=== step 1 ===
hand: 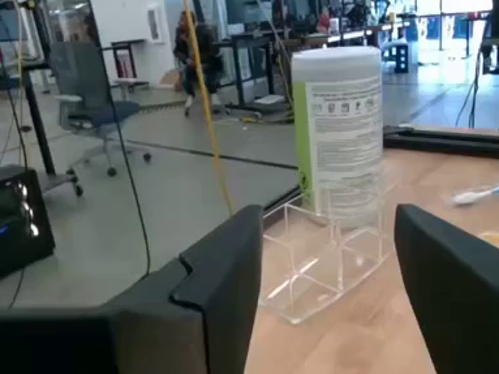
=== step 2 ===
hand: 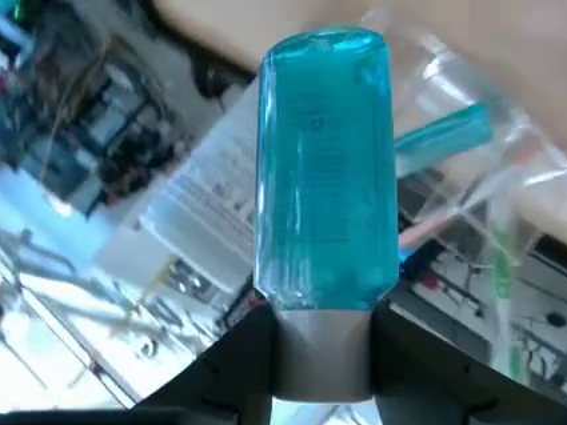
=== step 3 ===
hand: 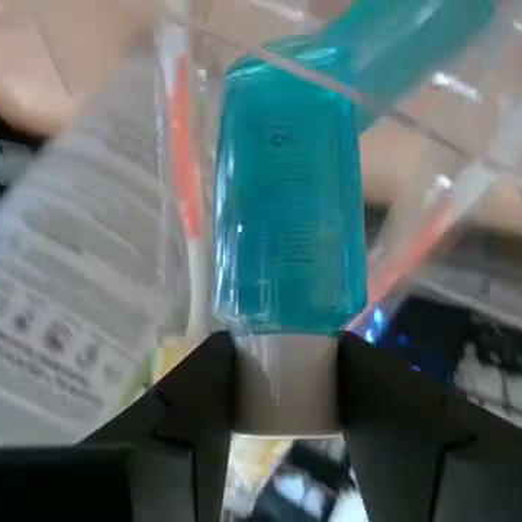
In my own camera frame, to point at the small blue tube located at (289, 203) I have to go up.
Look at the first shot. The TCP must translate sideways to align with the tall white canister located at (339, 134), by 4.9 centimetres to the right.
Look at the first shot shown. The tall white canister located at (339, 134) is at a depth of 49.0 centimetres.
